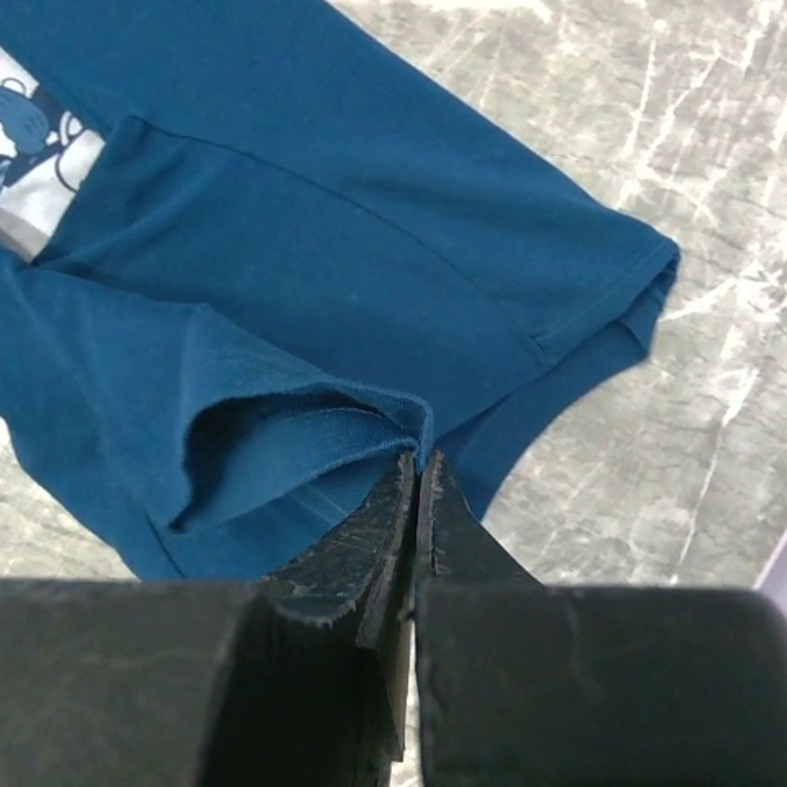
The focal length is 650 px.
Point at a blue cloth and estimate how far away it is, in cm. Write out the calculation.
Location: (309, 274)
Endpoints: (72, 511), (388, 51)
Span in pixels = sqrt((388 - 72)^2 + (511 - 51)^2) = 558 px
Real span ≈ 24.5 cm
Depth = focal length * real span / span in pixels = 650 * 24.5 / 558 = 28.5 cm
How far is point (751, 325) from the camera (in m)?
0.319
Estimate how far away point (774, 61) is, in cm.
31.4
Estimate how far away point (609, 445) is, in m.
0.313
